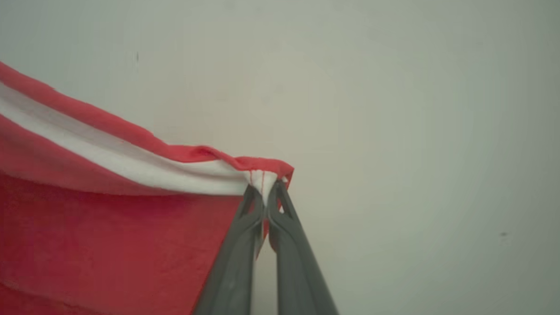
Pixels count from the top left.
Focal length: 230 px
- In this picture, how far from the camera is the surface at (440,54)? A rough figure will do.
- About 28 centimetres.
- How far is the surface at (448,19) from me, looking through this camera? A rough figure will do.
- About 28 centimetres.
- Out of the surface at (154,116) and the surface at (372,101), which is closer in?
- The surface at (372,101).
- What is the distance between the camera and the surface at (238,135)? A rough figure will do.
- About 34 centimetres.
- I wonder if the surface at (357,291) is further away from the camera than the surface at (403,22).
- Yes.
